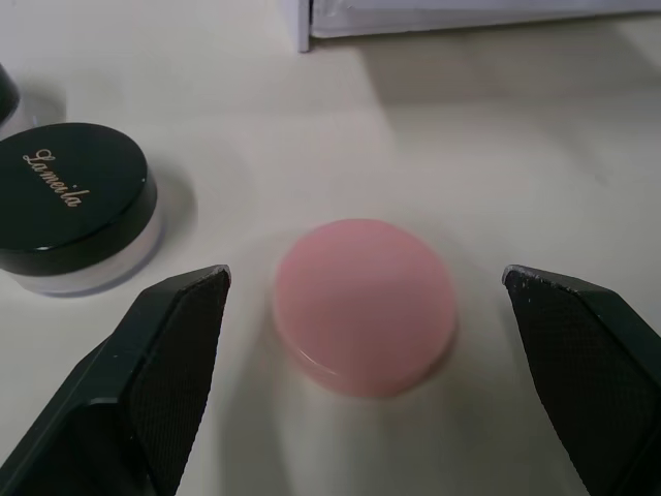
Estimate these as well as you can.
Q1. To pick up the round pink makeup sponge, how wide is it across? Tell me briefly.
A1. Best guess: 0.051 m.

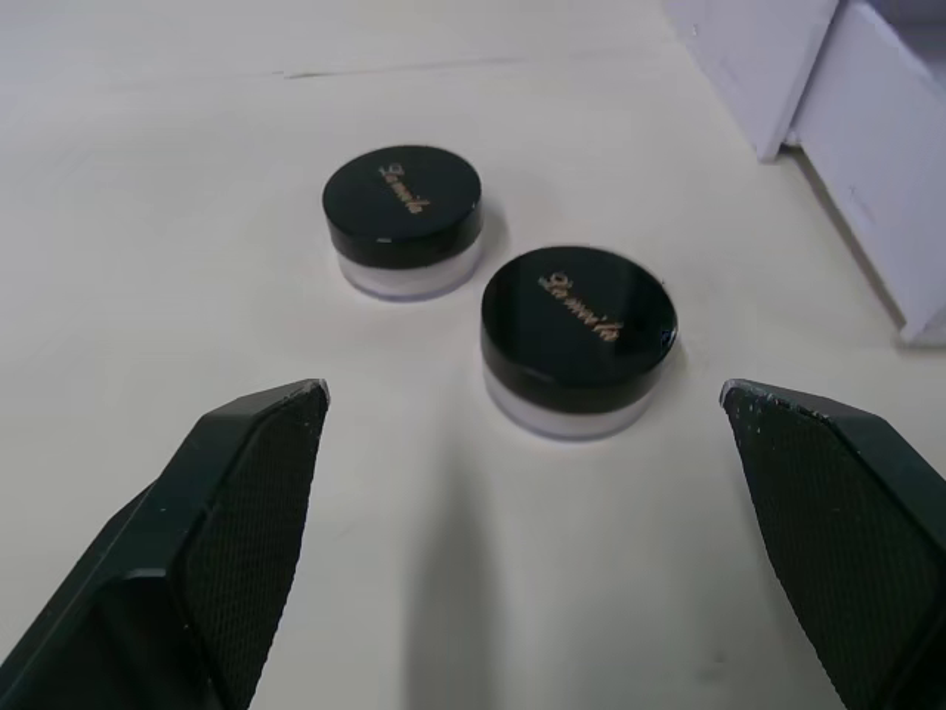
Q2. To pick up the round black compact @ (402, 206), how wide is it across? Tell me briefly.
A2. Best guess: 0.047 m.

